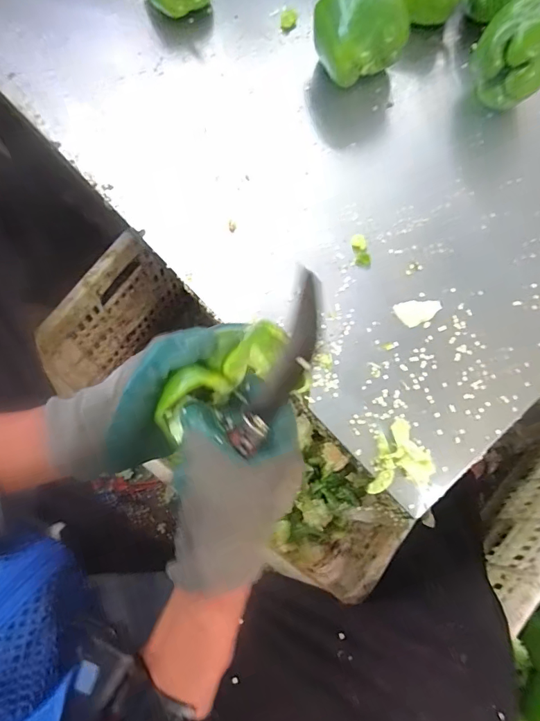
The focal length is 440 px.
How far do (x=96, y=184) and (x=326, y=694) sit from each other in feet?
1.946

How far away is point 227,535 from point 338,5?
56.7 cm

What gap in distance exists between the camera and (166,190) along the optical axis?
53.8 cm

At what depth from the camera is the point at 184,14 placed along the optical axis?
616mm

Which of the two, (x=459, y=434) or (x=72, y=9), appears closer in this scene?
(x=459, y=434)

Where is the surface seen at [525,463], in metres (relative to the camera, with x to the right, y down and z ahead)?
(0.451, 0.188, 0.802)

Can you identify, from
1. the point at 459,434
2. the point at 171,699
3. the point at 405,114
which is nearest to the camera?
the point at 171,699

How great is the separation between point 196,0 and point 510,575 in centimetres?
85.2

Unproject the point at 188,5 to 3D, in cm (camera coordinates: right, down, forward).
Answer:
(-10.8, -45.3, 60.9)

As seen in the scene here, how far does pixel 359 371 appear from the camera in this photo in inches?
18.59

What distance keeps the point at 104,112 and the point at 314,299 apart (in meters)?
0.455

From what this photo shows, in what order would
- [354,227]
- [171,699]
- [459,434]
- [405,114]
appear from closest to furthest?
[171,699] < [459,434] < [354,227] < [405,114]

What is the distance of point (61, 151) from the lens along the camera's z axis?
550 millimetres

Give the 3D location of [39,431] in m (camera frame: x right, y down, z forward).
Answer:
(-0.181, 0.056, 0.329)

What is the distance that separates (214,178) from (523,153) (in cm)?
37.1

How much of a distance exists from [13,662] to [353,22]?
0.676m

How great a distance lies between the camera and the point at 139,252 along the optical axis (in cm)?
62.2

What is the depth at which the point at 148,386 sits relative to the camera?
1.070 feet

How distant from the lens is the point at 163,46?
607 mm

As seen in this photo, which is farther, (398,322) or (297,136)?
(297,136)

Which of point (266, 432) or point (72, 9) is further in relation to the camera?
point (72, 9)

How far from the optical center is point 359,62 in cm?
55.4

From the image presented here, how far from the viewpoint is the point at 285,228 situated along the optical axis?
0.527 metres
